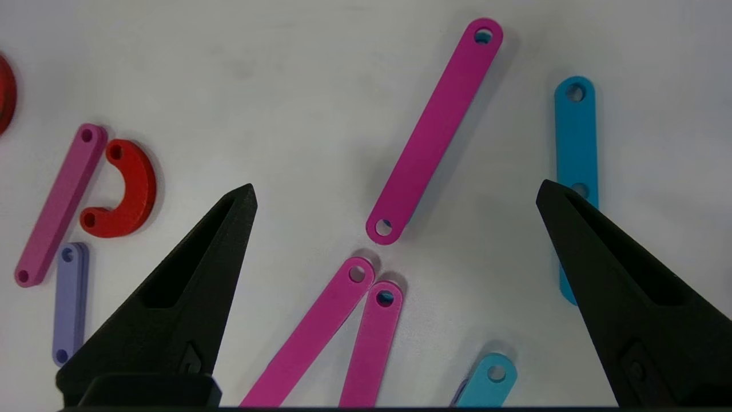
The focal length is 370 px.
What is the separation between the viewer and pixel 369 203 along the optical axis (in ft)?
0.71

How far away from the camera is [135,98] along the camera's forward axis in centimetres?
24.5

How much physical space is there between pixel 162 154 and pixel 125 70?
2.50 inches

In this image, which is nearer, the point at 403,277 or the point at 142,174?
the point at 403,277

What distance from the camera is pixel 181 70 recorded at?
0.782 ft

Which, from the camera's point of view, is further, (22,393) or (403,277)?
(22,393)

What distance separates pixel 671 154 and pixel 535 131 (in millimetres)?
68

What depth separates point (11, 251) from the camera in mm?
262

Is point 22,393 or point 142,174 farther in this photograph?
point 22,393

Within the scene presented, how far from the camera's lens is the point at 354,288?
0.21 metres

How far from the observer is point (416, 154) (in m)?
0.20

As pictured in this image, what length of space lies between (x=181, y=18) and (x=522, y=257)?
257 millimetres

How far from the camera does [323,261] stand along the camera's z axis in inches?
8.77

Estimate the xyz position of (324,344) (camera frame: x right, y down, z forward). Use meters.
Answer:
(-0.026, 0.077, 0.214)

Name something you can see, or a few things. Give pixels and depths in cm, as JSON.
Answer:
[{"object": "pink strip", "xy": [434, 130], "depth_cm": 19.9}]

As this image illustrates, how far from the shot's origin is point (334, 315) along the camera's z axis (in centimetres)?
21.2

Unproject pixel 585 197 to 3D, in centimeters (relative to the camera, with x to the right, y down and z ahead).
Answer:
(11.2, -0.7, 19.1)

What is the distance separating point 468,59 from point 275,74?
0.373 ft
